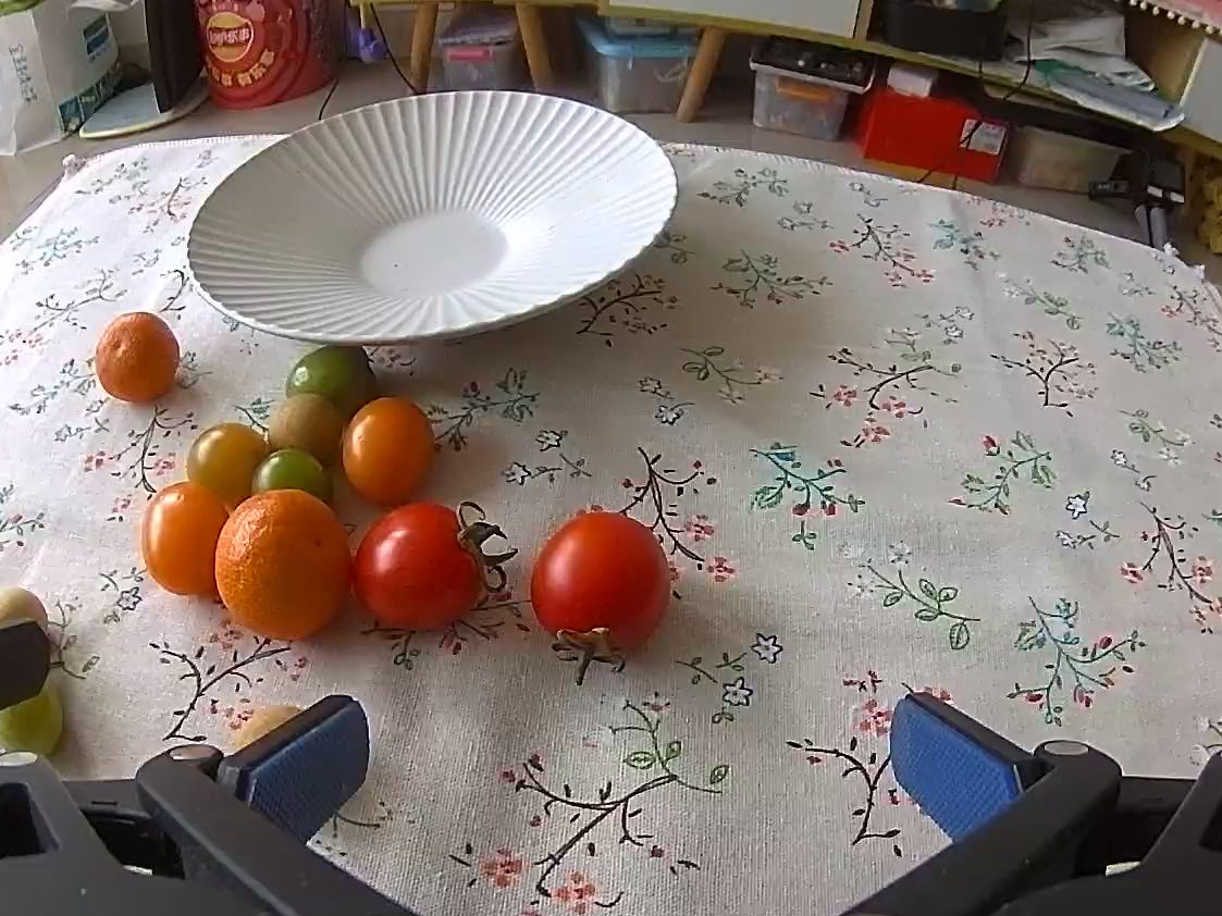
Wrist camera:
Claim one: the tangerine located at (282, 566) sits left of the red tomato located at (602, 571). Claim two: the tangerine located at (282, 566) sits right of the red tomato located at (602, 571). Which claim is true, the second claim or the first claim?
the first claim
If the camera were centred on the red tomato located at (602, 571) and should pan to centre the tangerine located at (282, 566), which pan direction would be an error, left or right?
right
